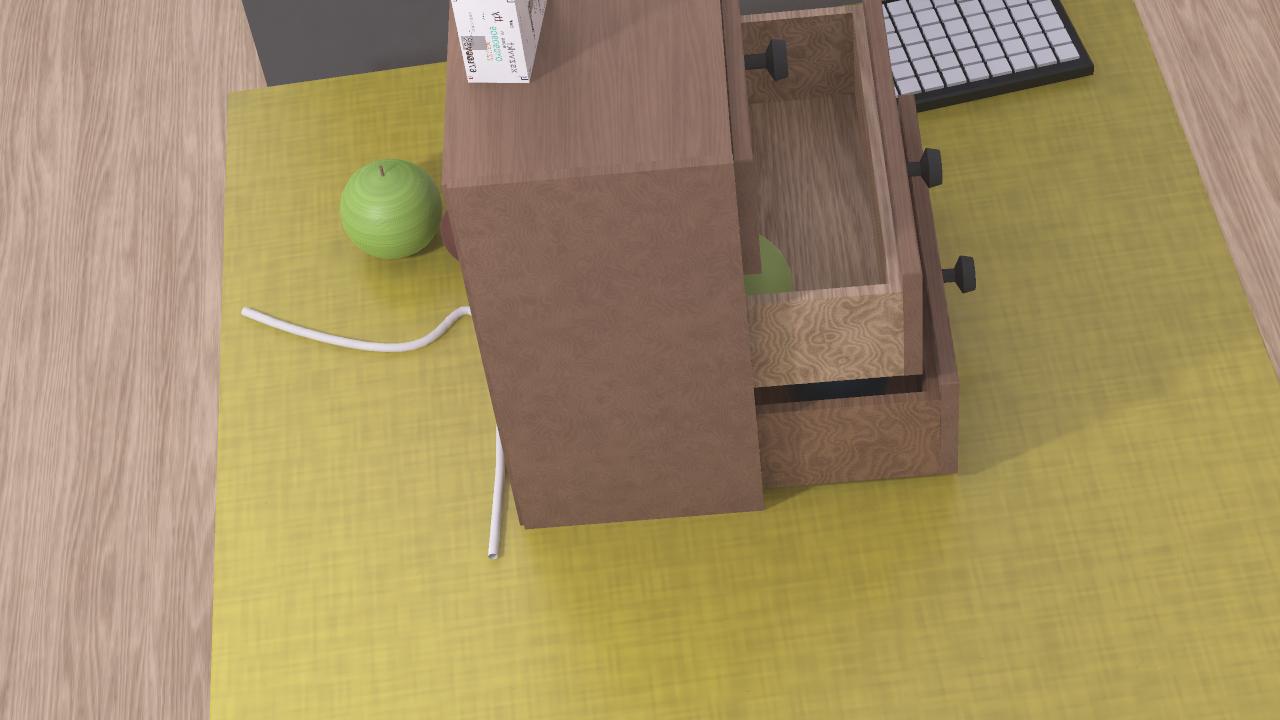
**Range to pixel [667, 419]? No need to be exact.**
149 centimetres.

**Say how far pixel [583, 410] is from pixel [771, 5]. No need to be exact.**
82 centimetres.

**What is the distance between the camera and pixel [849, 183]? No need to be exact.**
160 centimetres.

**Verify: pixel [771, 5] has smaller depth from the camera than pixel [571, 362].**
No.

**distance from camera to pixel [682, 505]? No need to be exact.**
156 centimetres.

